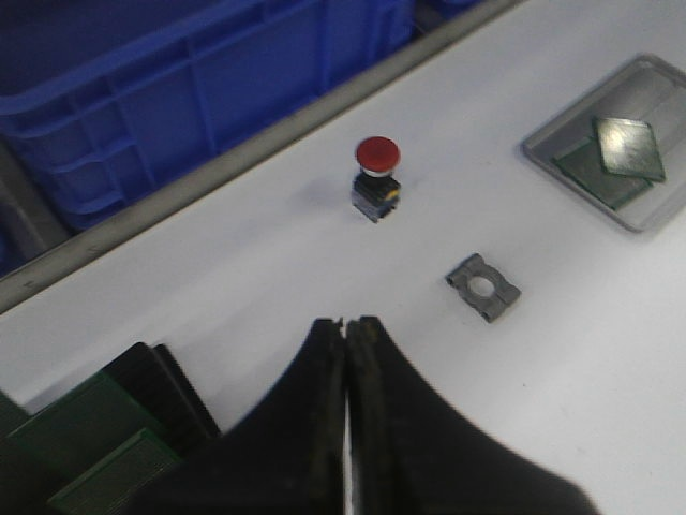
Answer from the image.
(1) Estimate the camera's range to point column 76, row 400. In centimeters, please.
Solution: 30.8 cm, roughly.
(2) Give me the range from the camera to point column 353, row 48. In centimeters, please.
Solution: The camera is 53.6 cm from point column 353, row 48.
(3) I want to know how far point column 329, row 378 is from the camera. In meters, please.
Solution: Estimated at 0.095 m.
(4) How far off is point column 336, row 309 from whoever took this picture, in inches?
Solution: Estimated at 17.7 in.
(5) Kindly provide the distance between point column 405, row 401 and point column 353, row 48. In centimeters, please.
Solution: Around 50.1 cm.
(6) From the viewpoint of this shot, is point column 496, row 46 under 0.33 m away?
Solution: no
